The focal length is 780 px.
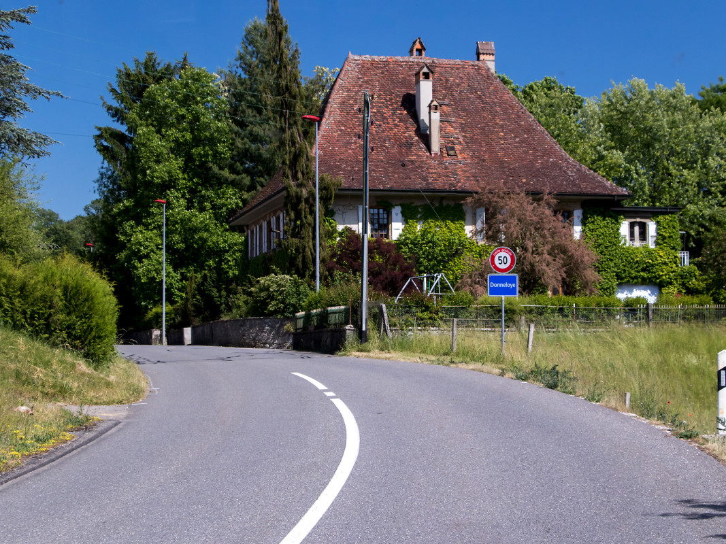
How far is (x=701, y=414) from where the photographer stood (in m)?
14.0

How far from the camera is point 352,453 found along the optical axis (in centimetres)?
816

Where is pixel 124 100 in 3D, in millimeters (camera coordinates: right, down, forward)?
(-17025, -12197, 55503)

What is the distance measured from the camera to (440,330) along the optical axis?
81.8 ft

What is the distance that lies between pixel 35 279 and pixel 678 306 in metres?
24.4

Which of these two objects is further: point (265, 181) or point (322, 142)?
point (265, 181)

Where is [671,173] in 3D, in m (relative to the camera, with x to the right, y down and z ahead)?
(22.23, -7.09, 56.93)

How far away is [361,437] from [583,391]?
5716 millimetres

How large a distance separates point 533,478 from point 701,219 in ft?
174

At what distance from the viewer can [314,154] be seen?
37.0 meters

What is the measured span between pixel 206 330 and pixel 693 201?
34.5 meters

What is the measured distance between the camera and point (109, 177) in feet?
189

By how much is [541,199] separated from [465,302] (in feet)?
31.7

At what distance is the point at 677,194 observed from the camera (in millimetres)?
55644

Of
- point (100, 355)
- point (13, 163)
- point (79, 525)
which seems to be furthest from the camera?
point (13, 163)

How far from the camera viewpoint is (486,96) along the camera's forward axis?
44295 millimetres

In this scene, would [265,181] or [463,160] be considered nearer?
[463,160]

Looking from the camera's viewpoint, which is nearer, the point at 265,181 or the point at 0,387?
the point at 0,387

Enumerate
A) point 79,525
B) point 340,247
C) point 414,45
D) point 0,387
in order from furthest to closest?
point 414,45 → point 340,247 → point 0,387 → point 79,525

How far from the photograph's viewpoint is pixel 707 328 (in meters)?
26.0

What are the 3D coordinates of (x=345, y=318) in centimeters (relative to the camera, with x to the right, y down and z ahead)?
(-63, 166, 2788)

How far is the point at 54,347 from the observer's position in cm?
1593

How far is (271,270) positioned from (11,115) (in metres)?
15.9
